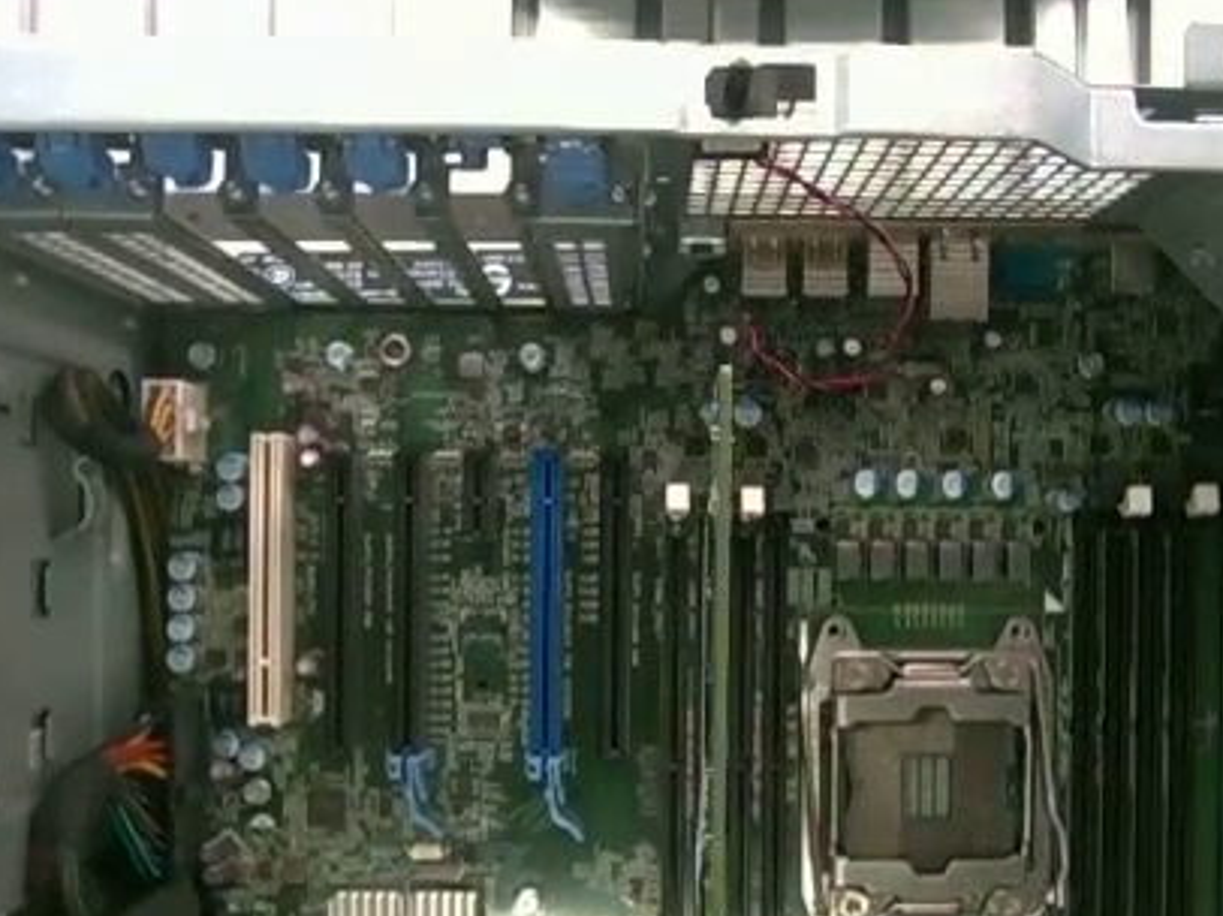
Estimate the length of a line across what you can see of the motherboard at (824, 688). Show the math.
Physical span ≈ 30.8 cm
Edges: (209, 699), (1218, 681)
Apparent span = √((1218 − 209)² + (699 − 681)²) = 1009 px
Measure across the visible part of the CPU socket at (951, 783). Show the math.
Physical span ≈ 7.6 cm
Edges: (805, 783), (1052, 783)
Apparent span = 1052 − 805 = 247 px
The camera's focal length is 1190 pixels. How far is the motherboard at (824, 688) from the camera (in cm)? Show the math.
Distance = focal length × physical span / apparent span = 1190 × 30.8 / 1009 = 36.3 cm
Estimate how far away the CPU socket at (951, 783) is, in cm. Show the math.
Distance = focal length × physical span / apparent span = 1190 × 7.6 / 247 = 36.6 cm
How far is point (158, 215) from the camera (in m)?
0.26
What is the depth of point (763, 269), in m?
0.35
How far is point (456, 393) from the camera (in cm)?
36.1
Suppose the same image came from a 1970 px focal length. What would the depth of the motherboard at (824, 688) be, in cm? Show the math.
Distance = focal length × physical span / apparent span = 1970 × 30.8 / 1009 = 60.1 cm
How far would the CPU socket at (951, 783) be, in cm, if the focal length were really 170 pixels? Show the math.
Distance = focal length × physical span / apparent span = 170 × 7.6 / 247 = 5.2 cm
